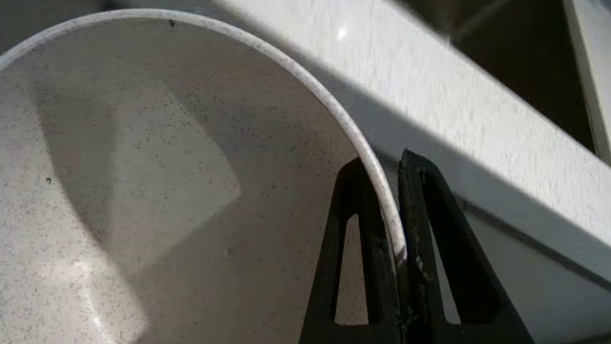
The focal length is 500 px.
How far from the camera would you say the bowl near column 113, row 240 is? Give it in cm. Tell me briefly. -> 18.6 cm, roughly.
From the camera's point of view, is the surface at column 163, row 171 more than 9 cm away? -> yes
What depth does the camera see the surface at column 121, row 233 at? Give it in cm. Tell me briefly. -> About 18.6 cm from the camera.
